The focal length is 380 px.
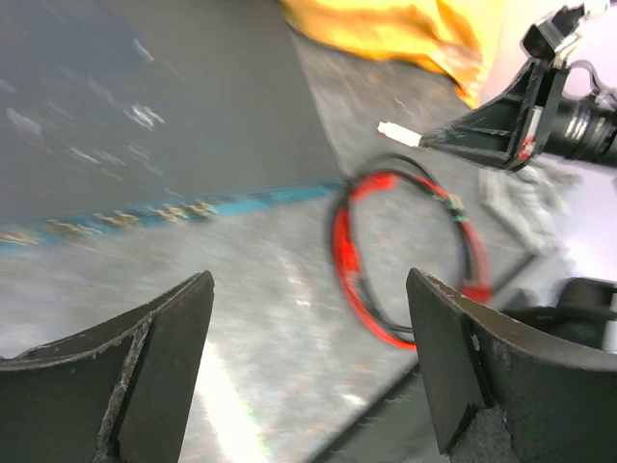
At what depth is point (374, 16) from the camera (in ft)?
1.687

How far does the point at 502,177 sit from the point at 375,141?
294 millimetres

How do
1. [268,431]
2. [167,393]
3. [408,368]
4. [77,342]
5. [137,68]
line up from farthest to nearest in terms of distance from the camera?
[408,368], [268,431], [137,68], [167,393], [77,342]

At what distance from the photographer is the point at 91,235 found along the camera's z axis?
28.9cm

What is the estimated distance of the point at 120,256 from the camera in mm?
297

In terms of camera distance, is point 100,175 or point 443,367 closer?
point 443,367

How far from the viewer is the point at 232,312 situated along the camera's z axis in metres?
0.338

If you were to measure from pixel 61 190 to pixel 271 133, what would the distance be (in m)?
0.185

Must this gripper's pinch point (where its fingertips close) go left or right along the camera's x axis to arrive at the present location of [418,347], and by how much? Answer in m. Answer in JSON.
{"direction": "right", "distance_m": 0.038}

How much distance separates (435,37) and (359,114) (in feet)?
0.728

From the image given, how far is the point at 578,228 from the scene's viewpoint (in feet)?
2.334

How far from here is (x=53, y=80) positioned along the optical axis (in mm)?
264

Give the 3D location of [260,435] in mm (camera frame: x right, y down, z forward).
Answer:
(-45, 173, 321)

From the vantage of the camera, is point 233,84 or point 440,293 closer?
point 440,293

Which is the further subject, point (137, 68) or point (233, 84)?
point (233, 84)

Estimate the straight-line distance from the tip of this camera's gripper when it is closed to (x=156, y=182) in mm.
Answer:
190

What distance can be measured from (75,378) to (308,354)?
12.64 inches

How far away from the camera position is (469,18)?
58.5 cm

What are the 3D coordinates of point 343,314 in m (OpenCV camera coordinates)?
(0.032, 0.088, 0.407)

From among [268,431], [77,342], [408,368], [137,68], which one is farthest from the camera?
[408,368]

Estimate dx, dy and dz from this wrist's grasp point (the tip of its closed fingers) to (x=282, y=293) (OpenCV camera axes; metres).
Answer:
(-0.029, 0.041, 0.223)

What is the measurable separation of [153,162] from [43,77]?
9.0cm

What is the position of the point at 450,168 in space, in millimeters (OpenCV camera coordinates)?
(224, -106, 616)

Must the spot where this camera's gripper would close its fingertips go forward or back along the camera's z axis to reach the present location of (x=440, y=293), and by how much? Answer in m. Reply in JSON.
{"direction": "back", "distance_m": 0.036}

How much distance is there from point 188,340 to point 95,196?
0.189 metres

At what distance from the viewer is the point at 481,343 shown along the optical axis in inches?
3.29

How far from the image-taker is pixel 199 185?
0.307 metres
